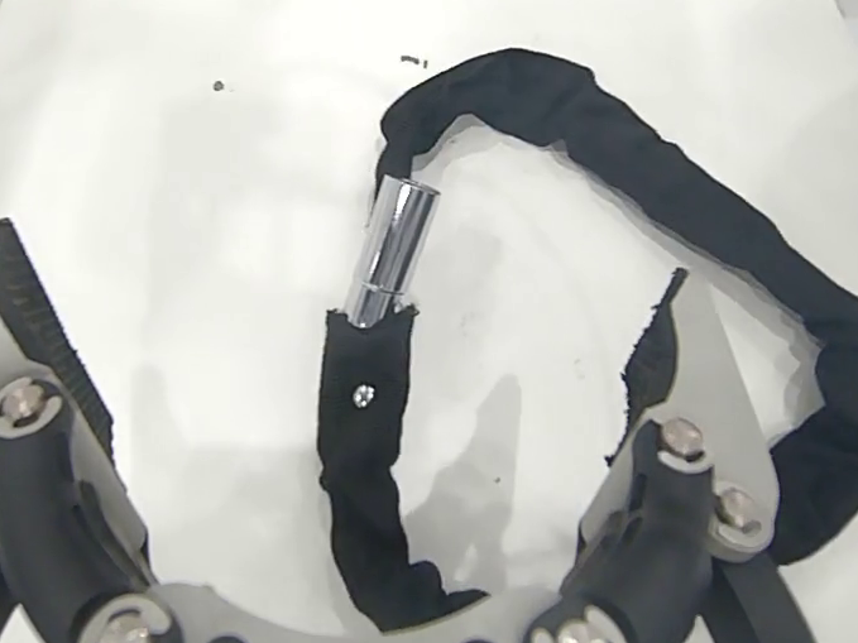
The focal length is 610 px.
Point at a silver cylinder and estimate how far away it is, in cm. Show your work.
Position in the image: (406, 206)
Endpoints: (364, 327), (412, 182)
Apparent size = sqrt((412 - 364)^2 + (327 - 182)^2) = 153 px
Physical size: about 4.7 cm
Distance from the camera = focal length * physical size / apparent size = 610 * 4.7 / 153 = 18.7 cm
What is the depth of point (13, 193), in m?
0.229
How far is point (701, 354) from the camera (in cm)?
9.8
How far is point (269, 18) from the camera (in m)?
0.266
